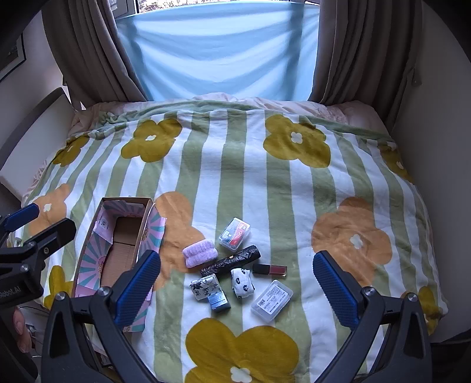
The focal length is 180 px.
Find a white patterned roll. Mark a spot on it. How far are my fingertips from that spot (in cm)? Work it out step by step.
Where the fingertips would meet: pixel (237, 250), depth ≈ 12.9 cm
White patterned roll: pixel (242, 282), depth ≈ 36.5 cm
Forward = object depth - fingertip depth = 36.5 - 12.9 = 23.6 cm
Right of the fingertips ≈ 1.4 cm
Down from the fingertips ≈ 14.3 cm
Total distance = √(forward² + right² + down²) = √(23.6² + 1.4² + 14.3²) = 27.6 cm
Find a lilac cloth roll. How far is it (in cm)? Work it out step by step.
Location: (200, 252)
Edge pixels: (196, 242), (203, 263)
Size in the image = √((203 - 196)² + (263 - 242)²) = 22 px
Actual size ≈ 5.0 cm
Depth = focal length × actual size / size in the image = 180 × 5.0 / 22 = 40.9 cm
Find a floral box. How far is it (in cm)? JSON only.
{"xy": [204, 289], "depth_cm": 36.4}
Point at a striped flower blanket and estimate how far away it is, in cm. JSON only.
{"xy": [265, 183], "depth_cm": 52.8}
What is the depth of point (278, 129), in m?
0.62
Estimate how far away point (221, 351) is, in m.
0.28
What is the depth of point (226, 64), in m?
0.81
